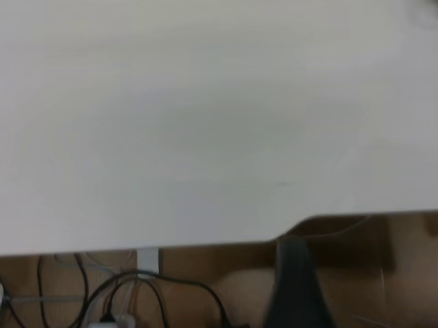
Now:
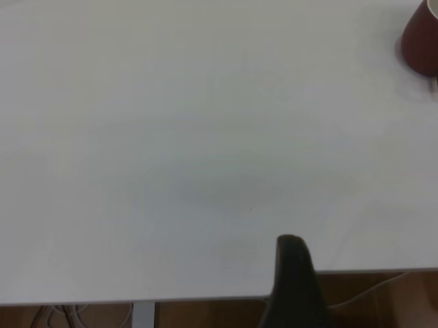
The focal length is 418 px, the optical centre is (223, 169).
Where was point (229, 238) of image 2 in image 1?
[229, 183]
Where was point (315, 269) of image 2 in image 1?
[317, 213]
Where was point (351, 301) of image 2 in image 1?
[348, 228]
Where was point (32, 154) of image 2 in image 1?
[19, 98]
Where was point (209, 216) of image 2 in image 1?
[208, 161]
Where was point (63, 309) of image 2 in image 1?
hidden
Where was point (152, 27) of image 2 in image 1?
out of view
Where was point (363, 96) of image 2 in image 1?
[372, 26]
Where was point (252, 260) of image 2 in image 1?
[253, 205]
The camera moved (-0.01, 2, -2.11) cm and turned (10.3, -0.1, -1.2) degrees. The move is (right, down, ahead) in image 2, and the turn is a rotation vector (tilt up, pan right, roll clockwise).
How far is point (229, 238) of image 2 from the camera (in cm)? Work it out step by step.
Same point in image 1: (229, 183)
Lens distortion: small
Corrected for the turn = (229, 183) rotated by (-10.3, 0.1, 1.2) degrees = (229, 260)
Parallax in y = 260 - 238 = 22 px
Pixels from centre = 260 - 169 = 91 px
Depth = (focal length * move down - pixels from centre * move ahead) / parallax = (418 * 2 - 91 * (-2.11)) / 22 = (836 - (-192.01)) / 22 = 1028.01 / 22 = 46.7 cm
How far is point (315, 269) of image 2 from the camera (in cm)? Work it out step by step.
Same point in image 1: (317, 213)
Lens distortion: small
Corrected for the turn = (317, 213) rotated by (-10.3, 0.1, 1.2) degrees = (319, 293)
Parallax in y = 293 - 269 = 24 px
Pixels from centre = 293 - 169 = 124 px
Depth = (focal length * move down - pixels from centre * move ahead) / parallax = (418 * 2 - 124 * (-2.11)) / 24 = (836 - (-261.64)) / 24 = 1097.64 / 24 = 45.7 cm
